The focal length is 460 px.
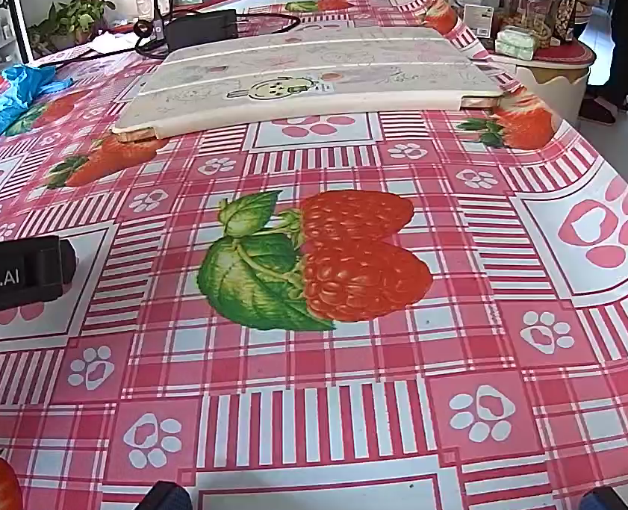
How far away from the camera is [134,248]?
18.9cm

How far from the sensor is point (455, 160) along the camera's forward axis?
0.726ft

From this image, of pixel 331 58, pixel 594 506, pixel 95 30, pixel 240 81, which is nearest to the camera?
pixel 594 506

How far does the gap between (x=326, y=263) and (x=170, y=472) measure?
90 mm

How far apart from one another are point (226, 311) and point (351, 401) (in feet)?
0.18

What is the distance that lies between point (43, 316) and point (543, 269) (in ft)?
0.65

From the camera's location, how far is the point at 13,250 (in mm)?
126

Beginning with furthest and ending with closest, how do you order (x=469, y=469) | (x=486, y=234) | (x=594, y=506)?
(x=486, y=234), (x=469, y=469), (x=594, y=506)

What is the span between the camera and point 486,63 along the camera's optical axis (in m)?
0.33

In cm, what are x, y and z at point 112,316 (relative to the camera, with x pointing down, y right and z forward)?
(2.0, -7.6, 16.0)

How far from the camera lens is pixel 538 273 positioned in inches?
6.10

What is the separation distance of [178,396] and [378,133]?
177mm

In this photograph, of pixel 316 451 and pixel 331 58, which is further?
pixel 331 58

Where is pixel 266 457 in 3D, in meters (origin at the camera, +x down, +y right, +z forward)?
(0.053, -0.014, 0.114)

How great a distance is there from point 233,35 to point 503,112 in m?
0.29

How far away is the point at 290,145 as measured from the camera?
243 millimetres

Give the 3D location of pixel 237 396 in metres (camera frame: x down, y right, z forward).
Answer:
(0.041, -0.023, 0.130)

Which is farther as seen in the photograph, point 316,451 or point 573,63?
point 573,63

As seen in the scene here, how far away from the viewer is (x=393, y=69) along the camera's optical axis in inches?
11.69

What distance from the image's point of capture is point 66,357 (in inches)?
5.83

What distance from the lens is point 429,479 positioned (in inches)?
4.08

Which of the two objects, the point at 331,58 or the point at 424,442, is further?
the point at 331,58

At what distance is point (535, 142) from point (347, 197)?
4.51 inches
